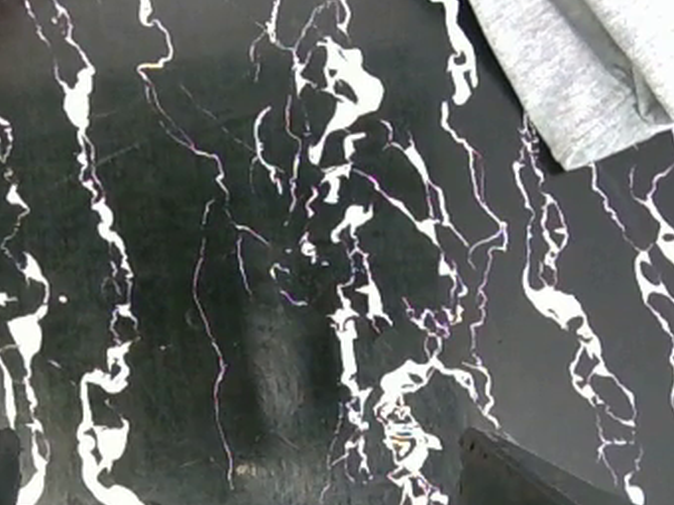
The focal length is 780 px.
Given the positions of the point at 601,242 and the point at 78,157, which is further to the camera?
the point at 601,242

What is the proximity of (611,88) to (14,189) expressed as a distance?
27.2 cm

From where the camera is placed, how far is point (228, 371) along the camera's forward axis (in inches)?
13.67

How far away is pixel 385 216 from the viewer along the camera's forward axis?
0.37 m

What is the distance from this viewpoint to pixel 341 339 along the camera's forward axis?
1.175ft

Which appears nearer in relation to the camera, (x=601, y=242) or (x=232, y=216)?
(x=232, y=216)

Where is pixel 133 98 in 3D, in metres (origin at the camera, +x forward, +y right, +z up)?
(0.356, -0.093, 0.070)

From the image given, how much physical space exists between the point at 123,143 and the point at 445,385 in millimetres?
185

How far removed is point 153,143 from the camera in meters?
0.35

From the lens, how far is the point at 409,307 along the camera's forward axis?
0.37 metres

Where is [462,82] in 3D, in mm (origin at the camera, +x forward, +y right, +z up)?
(384, 57, 78)

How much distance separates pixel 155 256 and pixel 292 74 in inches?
4.15

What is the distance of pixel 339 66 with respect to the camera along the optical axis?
0.38m

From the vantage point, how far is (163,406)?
34.0 cm

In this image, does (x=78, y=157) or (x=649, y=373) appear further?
(x=649, y=373)

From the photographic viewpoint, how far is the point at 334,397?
1.162 ft

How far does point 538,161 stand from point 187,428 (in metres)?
0.21

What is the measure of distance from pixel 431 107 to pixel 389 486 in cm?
17.7

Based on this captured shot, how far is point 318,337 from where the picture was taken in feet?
1.17

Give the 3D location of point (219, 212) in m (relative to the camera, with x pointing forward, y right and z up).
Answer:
(0.356, -0.054, 0.018)

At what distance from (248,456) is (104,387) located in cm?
7.3
